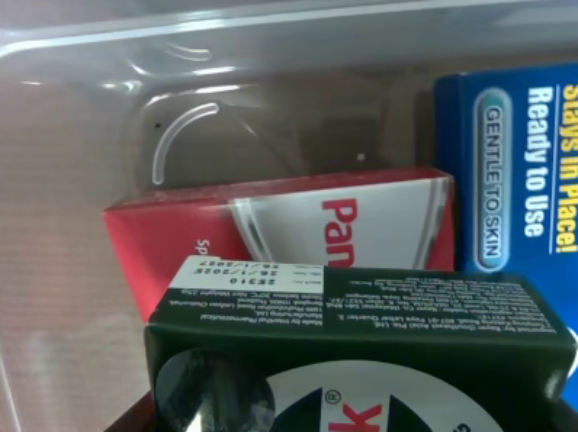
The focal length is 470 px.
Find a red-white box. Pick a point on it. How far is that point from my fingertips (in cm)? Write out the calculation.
Where the fingertips would meet: at (326, 401), depth: about 9.5 cm
Red-white box: at (365, 219), depth: about 11.5 cm
Forward = object depth - fingertip depth = 11.5 - 9.5 = 2.0 cm
Right of the fingertips: about 0.9 cm
Down from the fingertips: about -3.7 cm
Straight-line distance = sqrt(forward^2 + right^2 + down^2) = sqrt(2.0^2 + 0.9^2 + (-3.7)^2) = 4.3 cm
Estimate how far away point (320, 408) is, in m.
0.070
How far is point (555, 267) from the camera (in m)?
0.121
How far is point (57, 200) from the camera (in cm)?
14.9
